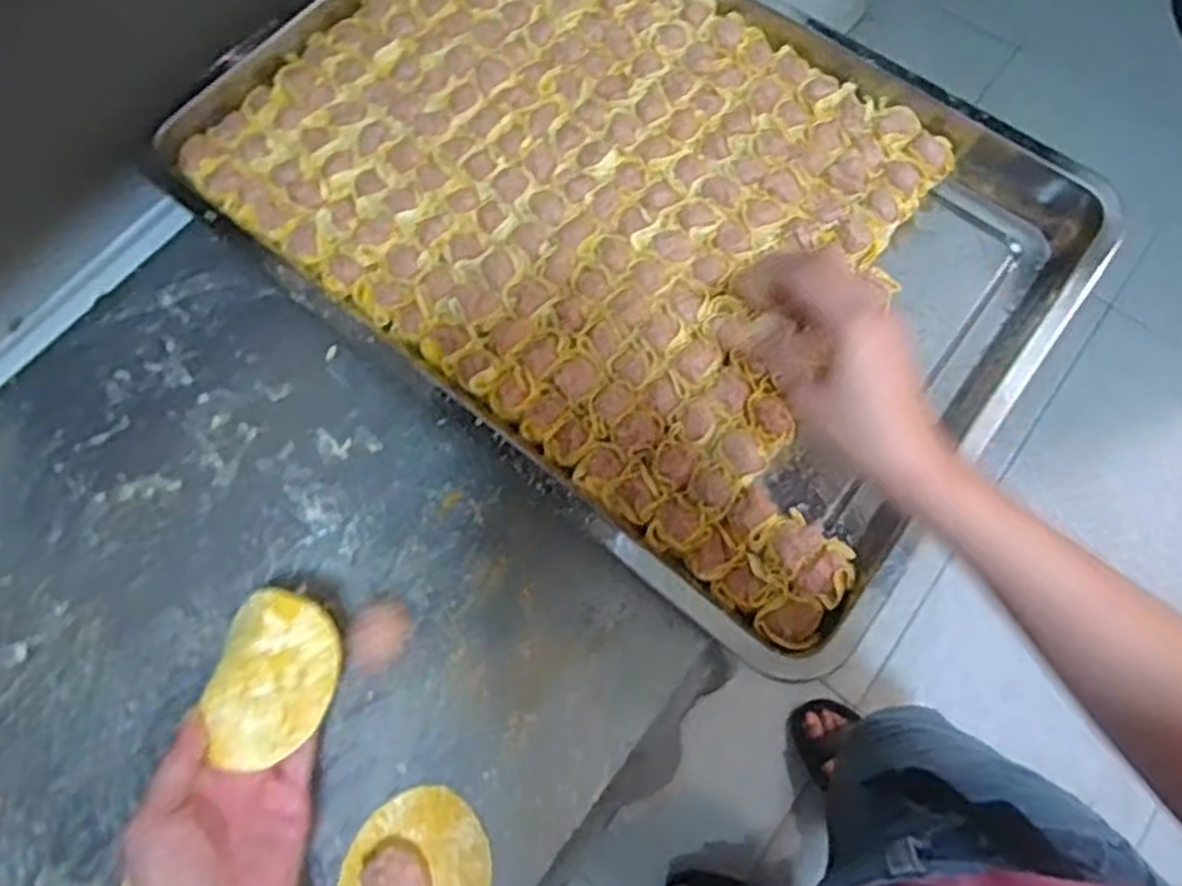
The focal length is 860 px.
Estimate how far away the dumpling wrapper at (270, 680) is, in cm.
44.4
